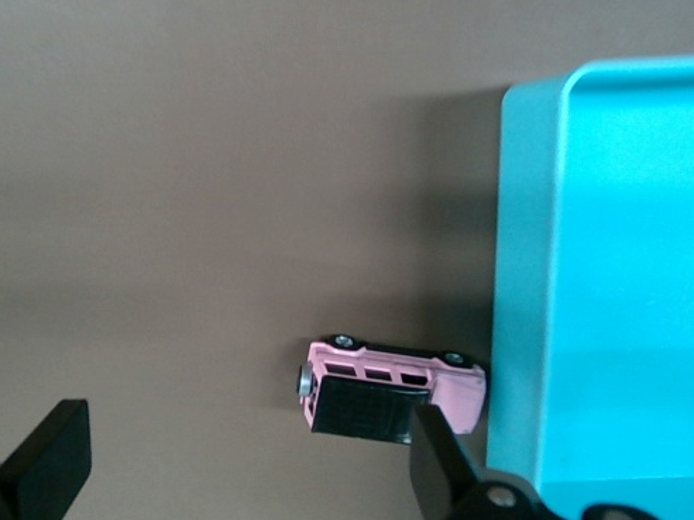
Along the gripper's pointing direction, how far is the fingertip plane from the turquoise bin at <615, 406> (centimeters)? No need to be exact. Just the number.
19
Is the pink jeep toy at <358, 388> beyond where the jaws end up after a 6 cm advance along their pointing direction?
Yes
Hey, is the hand aimed at the pink jeep toy at <358, 388> to within about 5 cm?
No
By how much, and which way, is the turquoise bin at <615, 406> off to the side of the gripper (centimeters)? No need to be exact.
23 right
